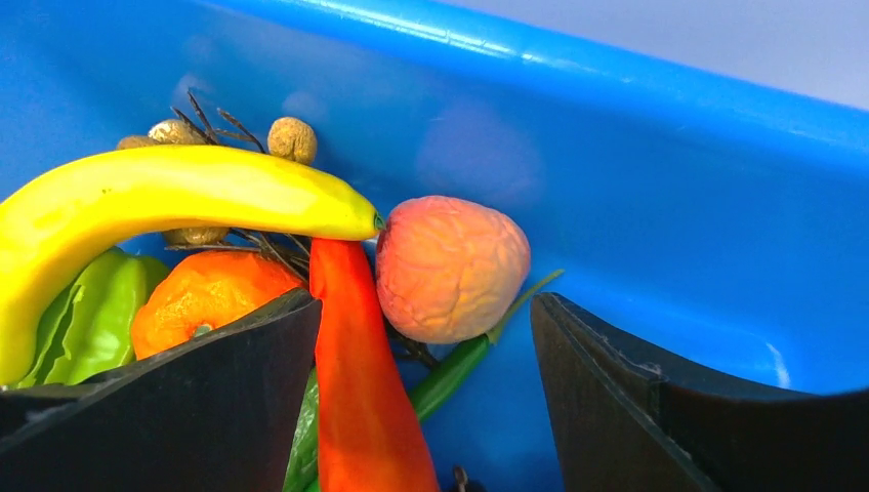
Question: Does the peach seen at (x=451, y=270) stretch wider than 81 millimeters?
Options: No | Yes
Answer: No

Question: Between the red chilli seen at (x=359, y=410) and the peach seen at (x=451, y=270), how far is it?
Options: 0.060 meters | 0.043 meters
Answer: 0.060 meters

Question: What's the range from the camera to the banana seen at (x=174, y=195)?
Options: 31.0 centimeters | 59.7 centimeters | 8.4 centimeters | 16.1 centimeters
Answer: 16.1 centimeters

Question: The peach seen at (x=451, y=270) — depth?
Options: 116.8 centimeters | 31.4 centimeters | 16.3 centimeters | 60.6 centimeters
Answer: 16.3 centimeters

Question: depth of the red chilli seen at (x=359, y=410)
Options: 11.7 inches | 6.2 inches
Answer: 6.2 inches

